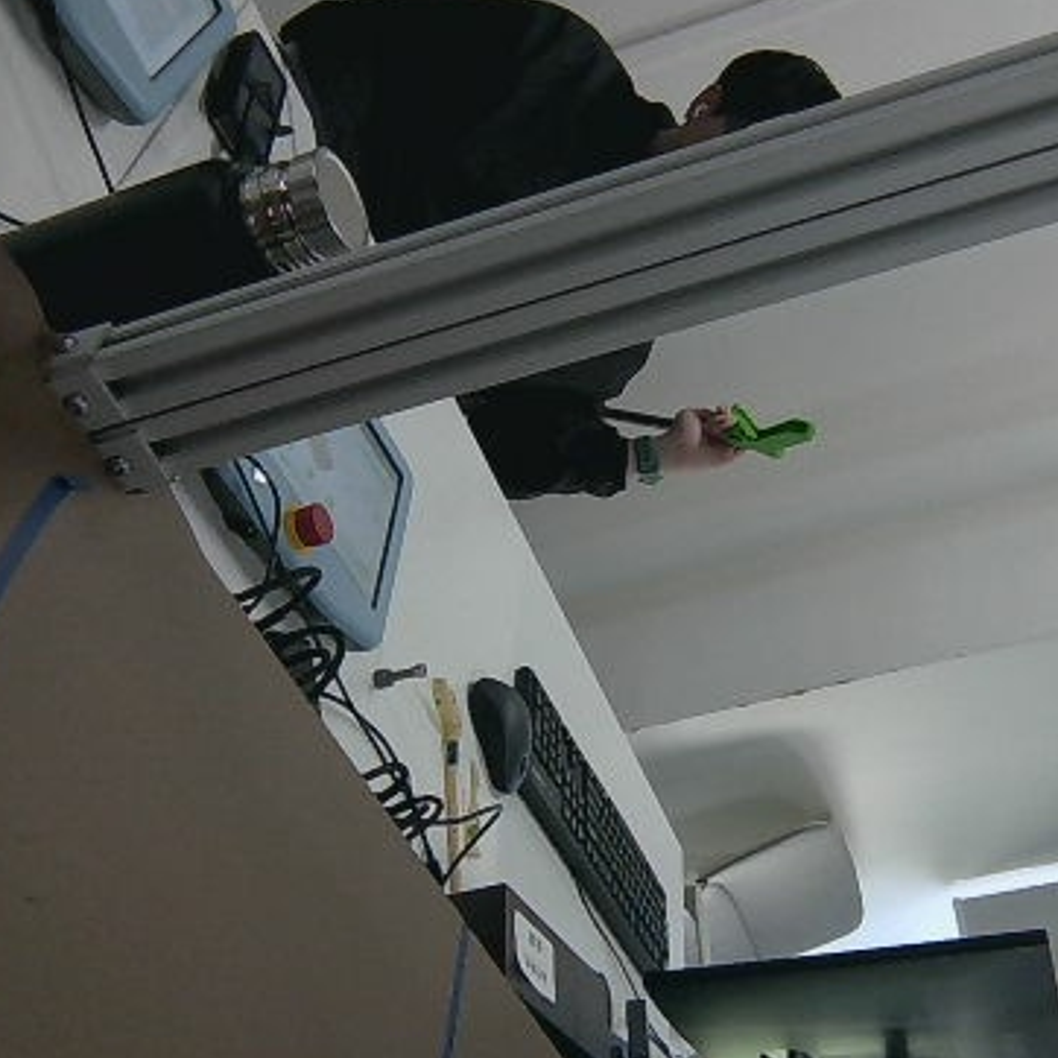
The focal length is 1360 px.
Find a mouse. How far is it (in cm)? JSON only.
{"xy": [498, 711], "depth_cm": 123.0}
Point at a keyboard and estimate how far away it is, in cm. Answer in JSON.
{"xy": [562, 793], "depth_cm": 137.5}
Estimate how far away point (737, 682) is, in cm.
253.0
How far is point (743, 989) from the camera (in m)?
1.07
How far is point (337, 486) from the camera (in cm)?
100.1
